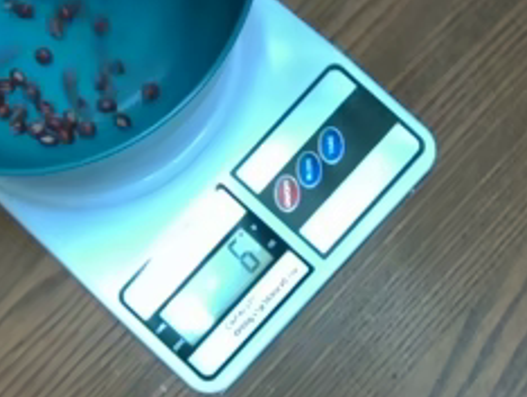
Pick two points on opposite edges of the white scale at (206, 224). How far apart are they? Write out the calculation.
Actual size ≈ 15.2 cm
Edge pixels: (94, 292), (330, 44)
Apparent size = √((330 - 94)² + (292 - 44)²) = 342 px
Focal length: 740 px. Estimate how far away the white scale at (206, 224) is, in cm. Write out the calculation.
Depth = focal length · actual size / apparent size = 740 · 15.2 / 342 = 32.9 cm
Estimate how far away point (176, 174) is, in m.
0.323
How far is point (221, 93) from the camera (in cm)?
32.0
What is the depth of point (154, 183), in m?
0.323
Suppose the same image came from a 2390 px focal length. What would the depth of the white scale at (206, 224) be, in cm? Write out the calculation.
Depth = focal length · actual size / apparent size = 2390 · 15.2 / 342 = 106.2 cm
